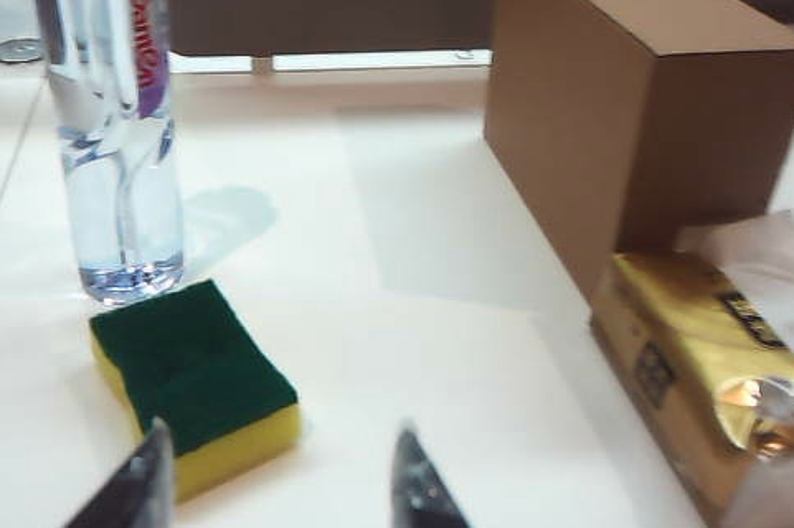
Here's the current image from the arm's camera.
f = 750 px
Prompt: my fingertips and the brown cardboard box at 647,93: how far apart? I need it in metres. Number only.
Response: 0.329

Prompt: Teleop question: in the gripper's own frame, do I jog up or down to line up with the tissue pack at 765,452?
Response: down

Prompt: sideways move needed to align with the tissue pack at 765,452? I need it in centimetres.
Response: right: 17.5

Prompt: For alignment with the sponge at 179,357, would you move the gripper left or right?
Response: left

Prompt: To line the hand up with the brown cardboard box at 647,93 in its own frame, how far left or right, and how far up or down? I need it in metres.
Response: right: 0.153 / down: 0.075

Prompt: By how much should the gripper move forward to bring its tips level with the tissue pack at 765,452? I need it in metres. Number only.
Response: 0.148

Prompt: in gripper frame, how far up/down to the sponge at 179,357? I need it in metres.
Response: down: 0.190

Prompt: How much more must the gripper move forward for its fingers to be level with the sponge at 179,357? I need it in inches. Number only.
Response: 8.4

